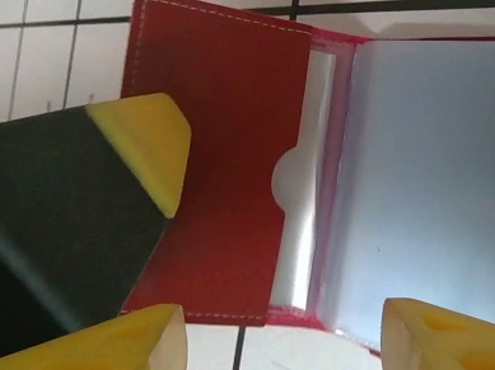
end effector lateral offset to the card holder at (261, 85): left: 5 millimeters
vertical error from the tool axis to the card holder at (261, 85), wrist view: up: 16 millimeters
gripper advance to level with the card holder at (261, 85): 86 millimeters
